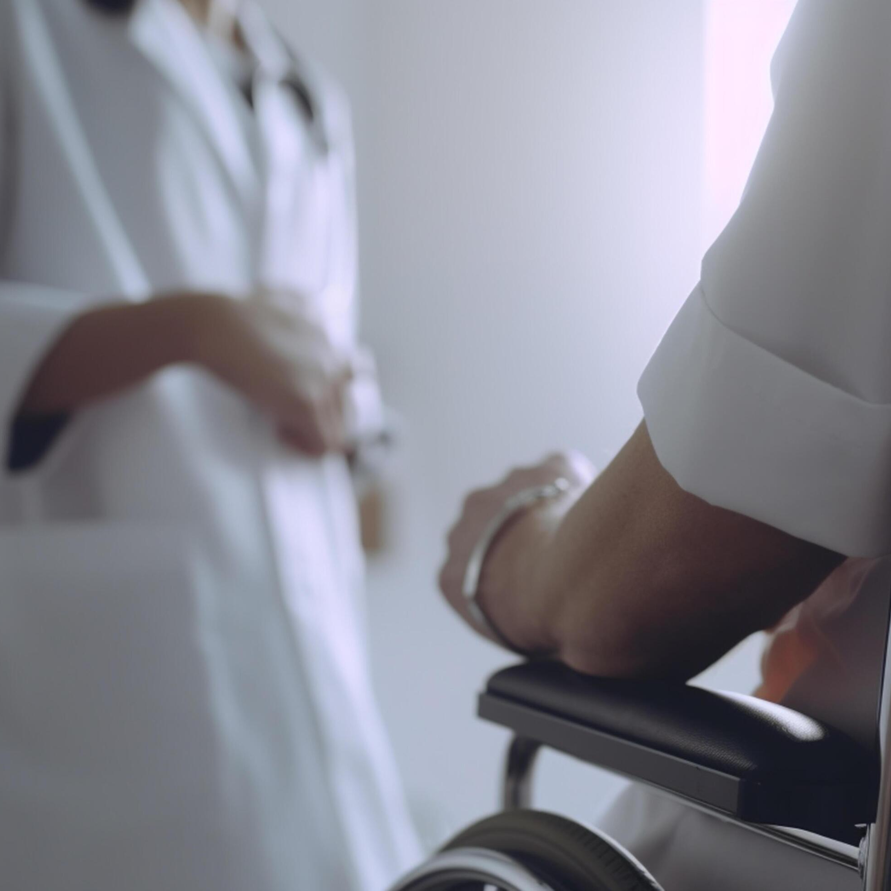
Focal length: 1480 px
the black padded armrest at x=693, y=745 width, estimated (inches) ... 1.6
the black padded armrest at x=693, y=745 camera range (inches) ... 22.3
